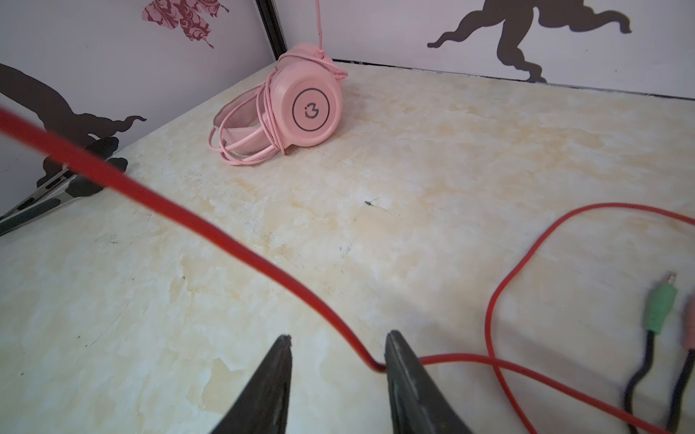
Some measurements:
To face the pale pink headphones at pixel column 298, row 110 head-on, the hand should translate 2 in left and 2 in up.
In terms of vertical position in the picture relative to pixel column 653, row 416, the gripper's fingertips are further up.
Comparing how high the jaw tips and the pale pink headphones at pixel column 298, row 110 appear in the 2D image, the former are lower.
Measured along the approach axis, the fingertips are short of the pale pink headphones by 11 in.
